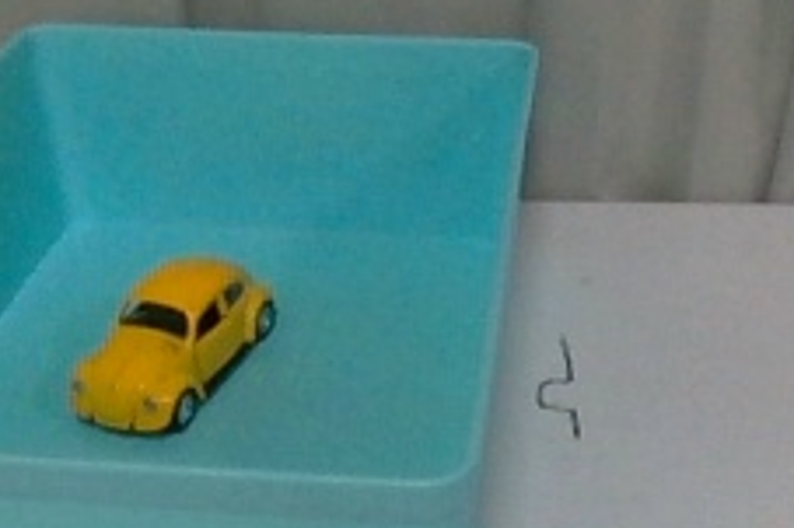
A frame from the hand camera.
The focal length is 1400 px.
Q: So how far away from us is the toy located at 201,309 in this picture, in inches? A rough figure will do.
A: Approx. 21 inches.
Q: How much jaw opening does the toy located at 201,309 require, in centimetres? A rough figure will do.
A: Approx. 5 centimetres.
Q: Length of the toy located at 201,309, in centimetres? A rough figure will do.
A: Approx. 8 centimetres.
